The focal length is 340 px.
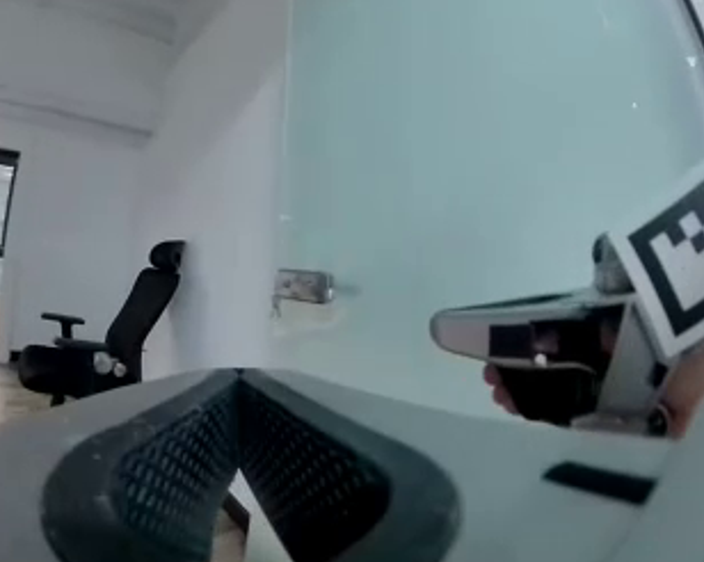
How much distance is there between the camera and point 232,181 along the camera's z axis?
1422 mm

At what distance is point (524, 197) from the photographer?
58.6cm

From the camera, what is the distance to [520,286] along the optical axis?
59.7 cm

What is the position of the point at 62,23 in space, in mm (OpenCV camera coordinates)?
(-2315, -2120, 1653)

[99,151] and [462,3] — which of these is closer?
[462,3]

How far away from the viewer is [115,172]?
2340mm

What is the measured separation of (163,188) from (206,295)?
1004 millimetres

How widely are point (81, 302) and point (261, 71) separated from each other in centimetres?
242.7

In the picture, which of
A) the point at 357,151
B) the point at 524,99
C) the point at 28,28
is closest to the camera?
the point at 524,99

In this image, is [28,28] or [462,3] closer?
[462,3]

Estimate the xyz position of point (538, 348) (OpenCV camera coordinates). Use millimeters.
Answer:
(95, 36, 183)

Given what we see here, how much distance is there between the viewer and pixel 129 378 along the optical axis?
1.576 meters

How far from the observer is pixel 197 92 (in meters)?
1.715

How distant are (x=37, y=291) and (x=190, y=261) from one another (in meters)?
1.665

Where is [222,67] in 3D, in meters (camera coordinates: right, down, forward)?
(-0.637, -1.138, 1.512)

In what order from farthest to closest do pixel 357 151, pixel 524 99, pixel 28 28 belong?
1. pixel 28 28
2. pixel 357 151
3. pixel 524 99

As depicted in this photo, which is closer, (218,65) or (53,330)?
(218,65)

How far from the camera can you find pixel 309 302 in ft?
2.760

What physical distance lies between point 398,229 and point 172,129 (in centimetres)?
201.7

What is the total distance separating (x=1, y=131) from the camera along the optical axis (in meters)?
1.600

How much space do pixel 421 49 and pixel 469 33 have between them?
113mm

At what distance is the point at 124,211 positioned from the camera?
8.067 ft

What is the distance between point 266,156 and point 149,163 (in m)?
1.667
